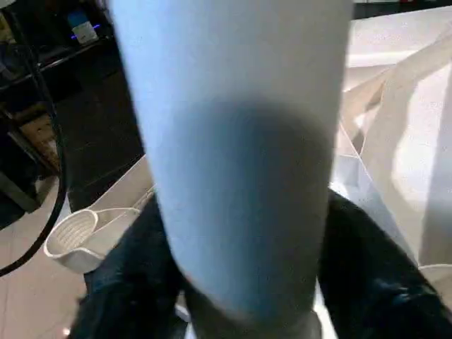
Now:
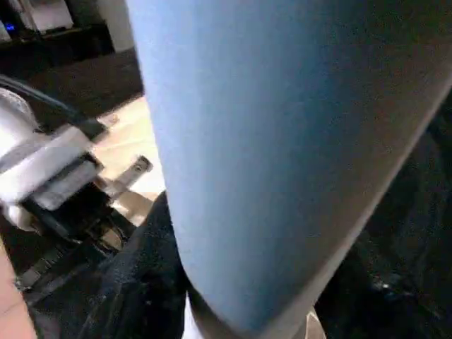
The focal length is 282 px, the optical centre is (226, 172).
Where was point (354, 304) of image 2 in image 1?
on the gripper
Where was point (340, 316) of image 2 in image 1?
on the gripper
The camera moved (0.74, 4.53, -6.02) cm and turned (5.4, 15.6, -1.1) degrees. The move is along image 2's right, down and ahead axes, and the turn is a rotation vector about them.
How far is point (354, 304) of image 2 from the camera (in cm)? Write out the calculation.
In image 1: it moves with the camera, so can't triangulate
Depth by eye ≈ 7.5 cm
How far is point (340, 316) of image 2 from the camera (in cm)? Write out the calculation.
In image 1: it moves with the camera, so can't triangulate
Depth by eye ≈ 7.9 cm
